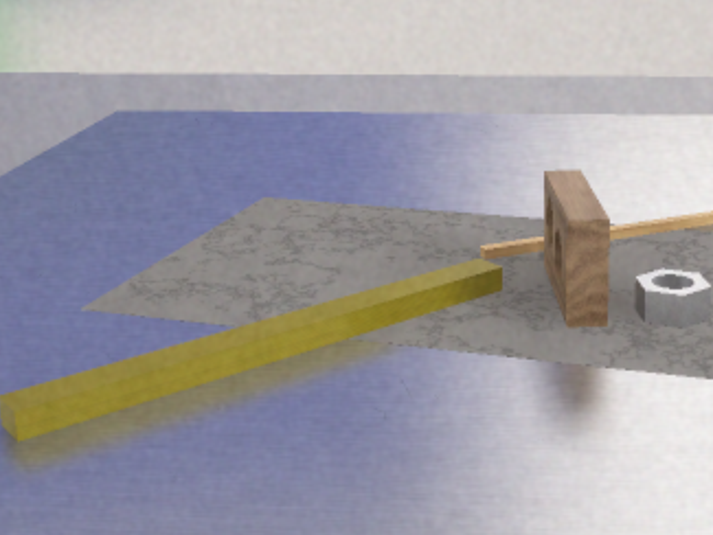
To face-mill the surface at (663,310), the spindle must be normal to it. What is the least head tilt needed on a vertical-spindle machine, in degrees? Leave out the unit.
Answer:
90
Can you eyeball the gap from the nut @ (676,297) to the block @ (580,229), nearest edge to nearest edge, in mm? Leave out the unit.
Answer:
20
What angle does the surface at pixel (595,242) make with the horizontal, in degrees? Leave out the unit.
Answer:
90
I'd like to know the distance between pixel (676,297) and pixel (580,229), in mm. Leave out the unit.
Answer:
68
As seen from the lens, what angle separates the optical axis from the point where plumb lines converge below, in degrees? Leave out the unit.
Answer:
70
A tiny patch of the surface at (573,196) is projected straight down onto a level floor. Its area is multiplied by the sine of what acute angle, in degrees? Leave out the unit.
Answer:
90
